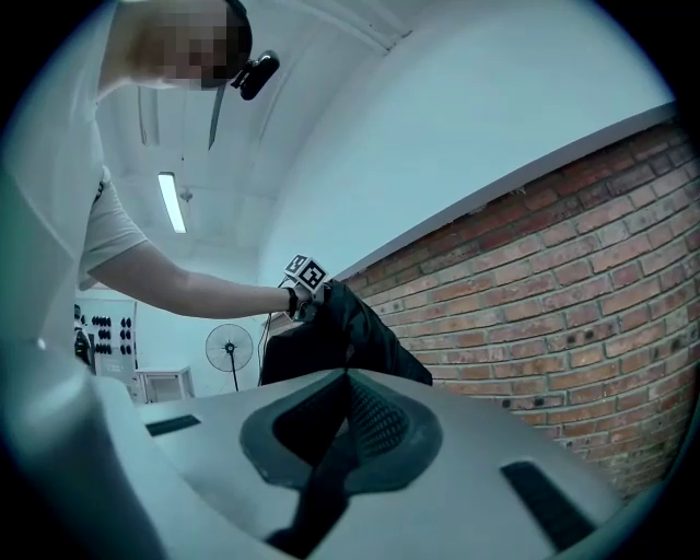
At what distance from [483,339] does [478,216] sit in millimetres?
413

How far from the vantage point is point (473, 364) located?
45.2 cm

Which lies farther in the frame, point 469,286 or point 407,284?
point 407,284

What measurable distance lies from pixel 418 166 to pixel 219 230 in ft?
11.14

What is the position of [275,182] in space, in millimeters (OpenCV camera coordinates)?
(-1026, -1380, 1943)

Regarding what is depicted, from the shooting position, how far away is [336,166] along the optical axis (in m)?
0.93

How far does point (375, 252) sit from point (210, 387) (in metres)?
3.47

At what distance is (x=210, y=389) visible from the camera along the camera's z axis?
204.2 cm

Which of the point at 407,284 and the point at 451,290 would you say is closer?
the point at 451,290

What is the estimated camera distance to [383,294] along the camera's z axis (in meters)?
0.79

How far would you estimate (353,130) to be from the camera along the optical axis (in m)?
0.81

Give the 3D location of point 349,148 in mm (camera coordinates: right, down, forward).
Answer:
(-4, -810, 832)

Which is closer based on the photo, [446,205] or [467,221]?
[446,205]

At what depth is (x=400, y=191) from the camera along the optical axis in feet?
1.84

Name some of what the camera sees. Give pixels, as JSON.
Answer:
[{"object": "jacket", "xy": [339, 328]}]

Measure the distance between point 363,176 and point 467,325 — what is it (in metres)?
0.78

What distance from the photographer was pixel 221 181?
1.67 m

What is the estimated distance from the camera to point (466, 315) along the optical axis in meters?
0.49
